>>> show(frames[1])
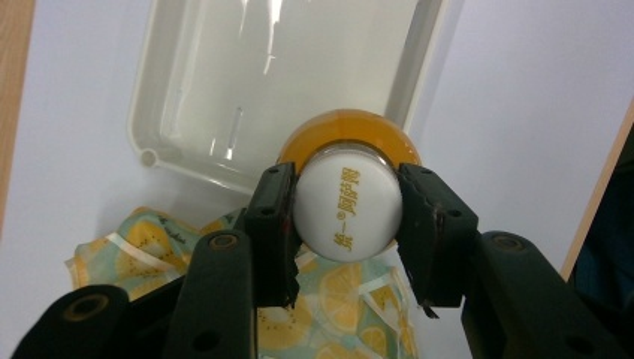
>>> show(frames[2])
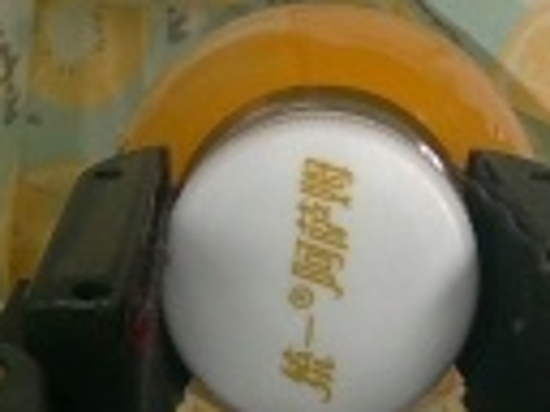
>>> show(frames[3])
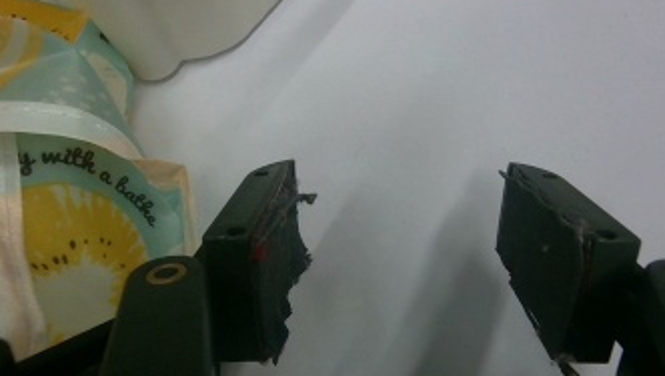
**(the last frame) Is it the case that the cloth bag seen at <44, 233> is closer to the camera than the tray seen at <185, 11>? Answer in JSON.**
{"result": true}

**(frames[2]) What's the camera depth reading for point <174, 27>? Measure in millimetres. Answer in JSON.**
{"result_mm": 261}

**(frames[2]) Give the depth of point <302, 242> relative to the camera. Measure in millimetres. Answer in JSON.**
{"result_mm": 93}

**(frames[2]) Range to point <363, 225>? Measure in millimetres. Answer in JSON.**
{"result_mm": 92}

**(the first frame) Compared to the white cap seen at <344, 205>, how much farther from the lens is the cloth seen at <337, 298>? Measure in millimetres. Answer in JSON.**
{"result_mm": 123}

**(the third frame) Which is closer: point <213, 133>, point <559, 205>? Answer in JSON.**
{"result": "point <559, 205>"}

